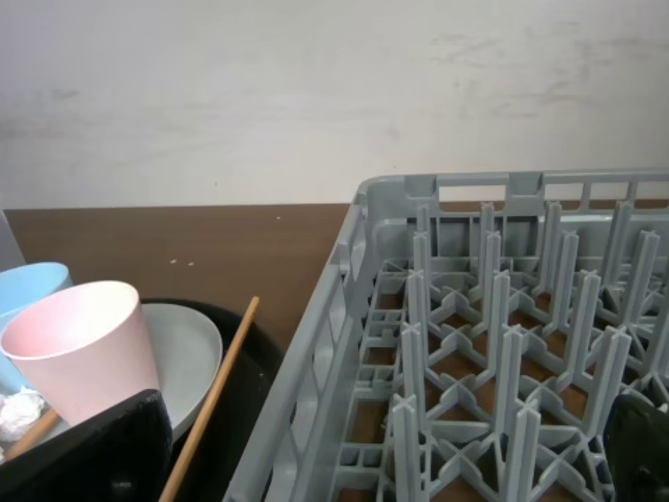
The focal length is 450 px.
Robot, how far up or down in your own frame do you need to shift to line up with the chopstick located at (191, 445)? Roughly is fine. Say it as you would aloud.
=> Six inches down
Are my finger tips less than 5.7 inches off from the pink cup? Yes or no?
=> No
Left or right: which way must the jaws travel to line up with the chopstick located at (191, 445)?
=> Left
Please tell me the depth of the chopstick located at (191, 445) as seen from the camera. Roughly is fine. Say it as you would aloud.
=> Eleven inches
